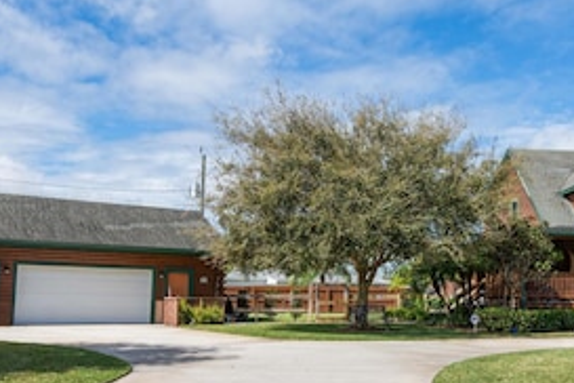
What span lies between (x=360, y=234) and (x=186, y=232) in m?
11.9

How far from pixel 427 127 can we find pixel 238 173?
18.3ft

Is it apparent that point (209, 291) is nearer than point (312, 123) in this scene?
No

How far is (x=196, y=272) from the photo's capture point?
27.7 metres

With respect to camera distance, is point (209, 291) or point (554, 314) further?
point (209, 291)

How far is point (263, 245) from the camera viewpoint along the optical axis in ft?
62.5

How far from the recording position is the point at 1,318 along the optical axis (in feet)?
80.3

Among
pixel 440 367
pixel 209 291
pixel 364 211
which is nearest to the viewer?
pixel 440 367

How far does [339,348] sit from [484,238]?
729 centimetres

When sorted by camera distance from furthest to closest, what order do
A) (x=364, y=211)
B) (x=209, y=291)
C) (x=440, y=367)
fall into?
(x=209, y=291) → (x=364, y=211) → (x=440, y=367)

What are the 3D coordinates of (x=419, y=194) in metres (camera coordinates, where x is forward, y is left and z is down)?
(18.17, -3.63, 0.10)

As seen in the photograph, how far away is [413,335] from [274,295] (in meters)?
13.4

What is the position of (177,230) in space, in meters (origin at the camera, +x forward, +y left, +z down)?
(28.48, 4.24, 1.65)

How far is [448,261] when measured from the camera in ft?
65.5

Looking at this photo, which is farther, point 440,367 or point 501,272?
point 501,272

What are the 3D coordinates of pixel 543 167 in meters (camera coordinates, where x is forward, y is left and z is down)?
(26.29, -10.29, -0.96)

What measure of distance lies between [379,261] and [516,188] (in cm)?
896

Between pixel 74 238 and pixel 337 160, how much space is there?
1183 centimetres

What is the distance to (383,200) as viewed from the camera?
58.9 ft

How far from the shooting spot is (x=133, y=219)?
29.0 m

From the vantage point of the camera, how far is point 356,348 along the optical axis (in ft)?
45.5

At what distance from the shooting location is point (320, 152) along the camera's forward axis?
19755 millimetres

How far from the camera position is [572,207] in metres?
23.8
